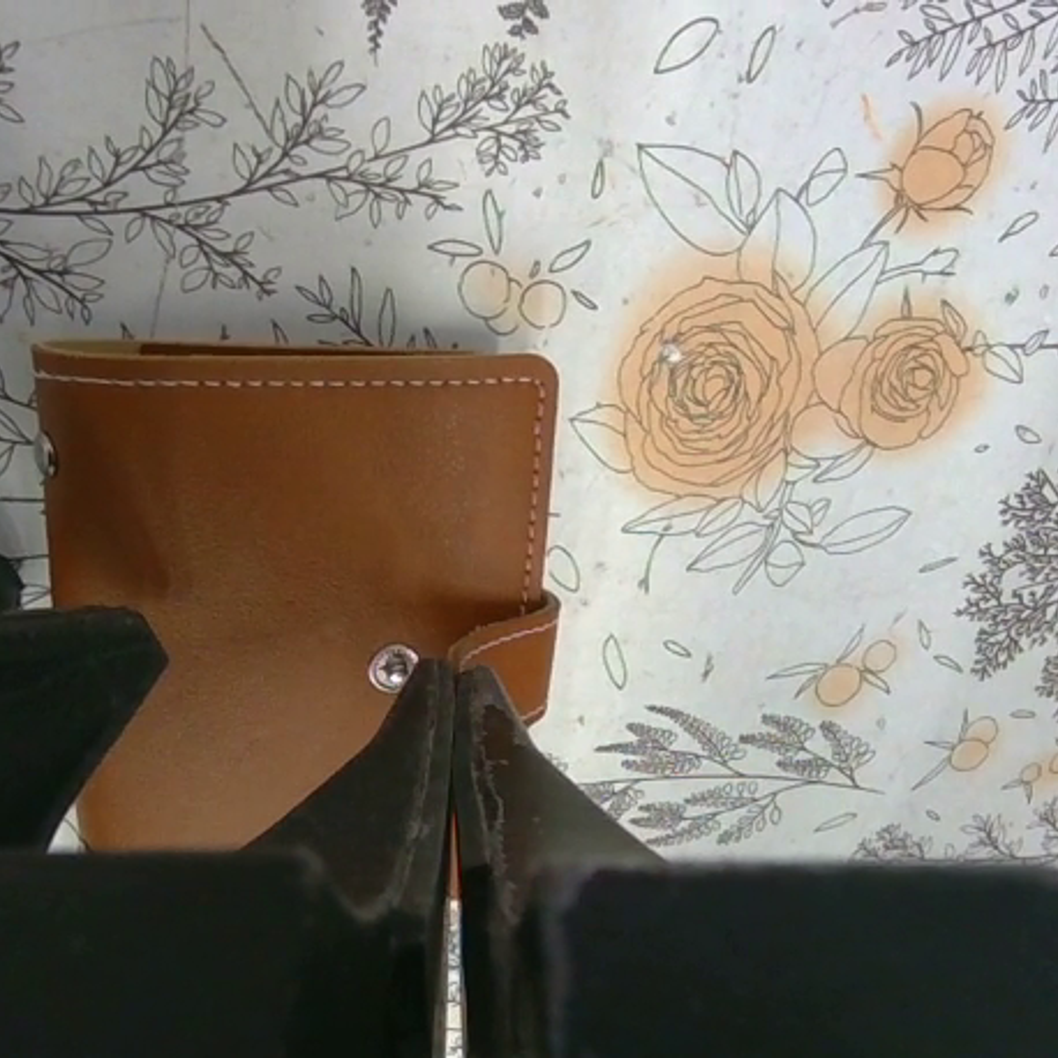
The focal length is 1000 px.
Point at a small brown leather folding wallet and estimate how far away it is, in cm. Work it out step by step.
Position in the image: (299, 490)
Edges: (54, 596), (544, 591)
Span in the image = √((544 - 54)² + (596 - 591)²) = 490 px
Physical span ≈ 7.9 cm
Depth = focal length · physical span / span in the image = 1000 · 7.9 / 490 = 16.1 cm
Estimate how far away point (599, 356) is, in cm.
17.6
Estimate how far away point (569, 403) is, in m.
0.177
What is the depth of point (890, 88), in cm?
17.1
